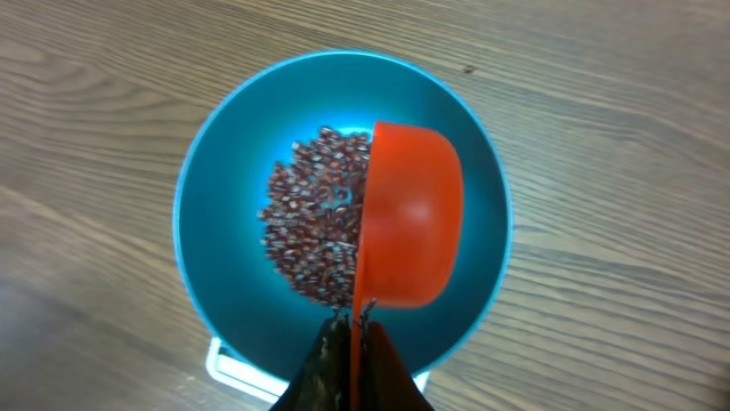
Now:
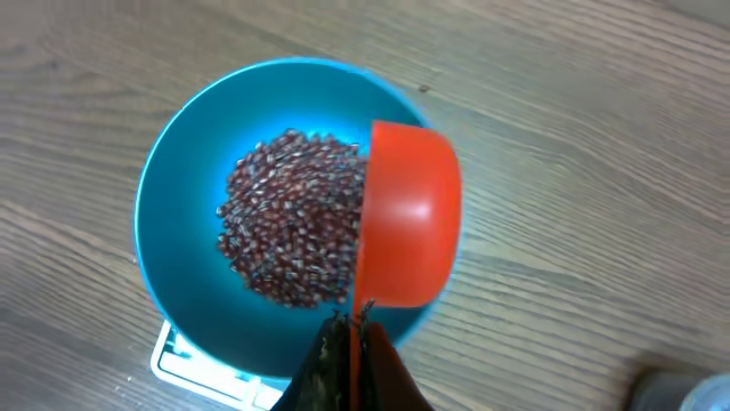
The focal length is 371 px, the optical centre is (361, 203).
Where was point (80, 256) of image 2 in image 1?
[140, 262]
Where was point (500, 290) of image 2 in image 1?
[566, 287]
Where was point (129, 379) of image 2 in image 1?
[190, 379]
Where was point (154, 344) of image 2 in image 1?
[209, 346]
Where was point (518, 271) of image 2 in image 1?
[587, 264]
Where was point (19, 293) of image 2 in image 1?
[93, 298]
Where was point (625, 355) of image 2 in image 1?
[726, 360]
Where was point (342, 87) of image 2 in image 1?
[376, 77]
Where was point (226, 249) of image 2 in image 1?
[270, 252]
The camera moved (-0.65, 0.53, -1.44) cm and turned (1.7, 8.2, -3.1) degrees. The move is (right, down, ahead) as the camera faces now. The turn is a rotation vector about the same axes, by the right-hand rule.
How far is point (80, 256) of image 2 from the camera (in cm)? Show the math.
Match in image 1: (140, 262)
Lens distortion: small
Without the rotation = (140, 262) rotated by (-1.7, -8.2, 3.1) degrees = (56, 265)
Shift in x = 56 - 80 = -24 px
Pixels from centre = 56 - 361 = -305 px
Depth = (focal length × move right - pixels from centre × move ahead) / shift = (371 × (-0.65) - (-305) × (-1.44)) / (-24) = (-241.15 - 439.2) / (-24) = -680.35 / (-24) = 28.3 cm
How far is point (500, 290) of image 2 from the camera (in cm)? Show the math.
Match in image 1: (566, 287)
Lens distortion: small
Without the rotation = (566, 287) rotated by (-1.7, -8.2, 3.1) degrees = (498, 302)
Shift in y = 302 - 290 = 12 px
Pixels from centre = 302 - 203 = 99 px
Depth = (focal length × move down - pixels from centre × move ahead) / shift = (371 × 0.53 - 99 × (-1.44)) / 12 = (196.63 - (-142.56)) / 12 = 339.19 / 12 = 28.3 cm
